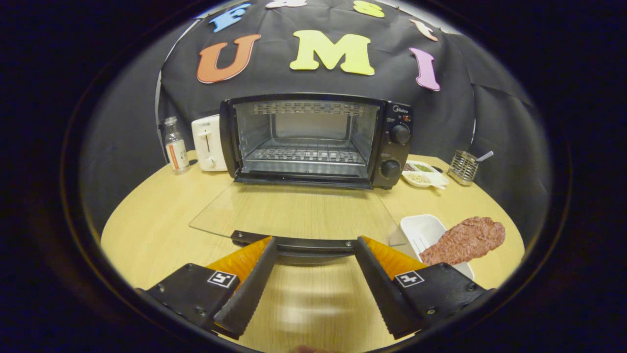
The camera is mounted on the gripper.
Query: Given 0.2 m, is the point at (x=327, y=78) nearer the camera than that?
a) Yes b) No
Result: b)
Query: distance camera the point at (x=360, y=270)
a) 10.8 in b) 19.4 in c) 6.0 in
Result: c)
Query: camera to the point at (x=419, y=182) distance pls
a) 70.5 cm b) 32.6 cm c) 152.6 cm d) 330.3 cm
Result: b)
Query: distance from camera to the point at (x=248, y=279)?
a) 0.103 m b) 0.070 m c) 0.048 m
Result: b)
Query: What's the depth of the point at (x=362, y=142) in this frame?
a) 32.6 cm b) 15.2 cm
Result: a)
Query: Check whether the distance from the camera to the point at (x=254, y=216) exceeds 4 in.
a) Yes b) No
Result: a)
